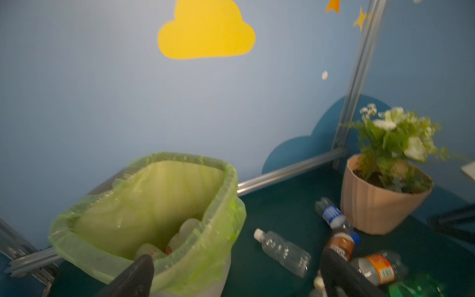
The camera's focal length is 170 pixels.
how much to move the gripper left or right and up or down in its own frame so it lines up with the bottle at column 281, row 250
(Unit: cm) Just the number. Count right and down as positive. (13.1, 31.8)
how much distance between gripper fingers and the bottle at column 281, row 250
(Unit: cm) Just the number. 42.0
